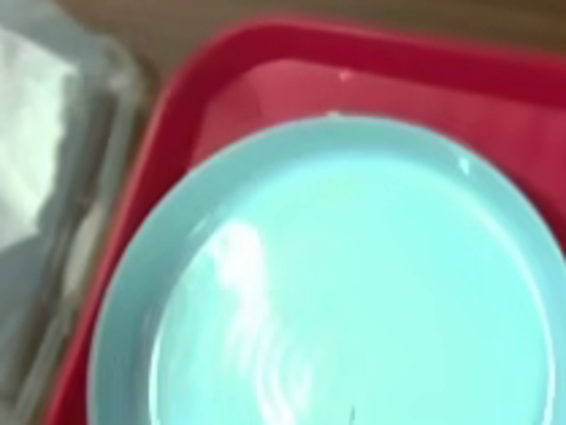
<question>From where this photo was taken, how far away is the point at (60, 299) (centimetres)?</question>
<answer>37.6 centimetres</answer>
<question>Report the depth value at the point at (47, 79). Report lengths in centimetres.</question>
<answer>35.6 centimetres</answer>
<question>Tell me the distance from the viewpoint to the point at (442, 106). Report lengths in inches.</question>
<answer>13.1 inches</answer>
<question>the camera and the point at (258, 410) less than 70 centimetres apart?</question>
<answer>yep</answer>
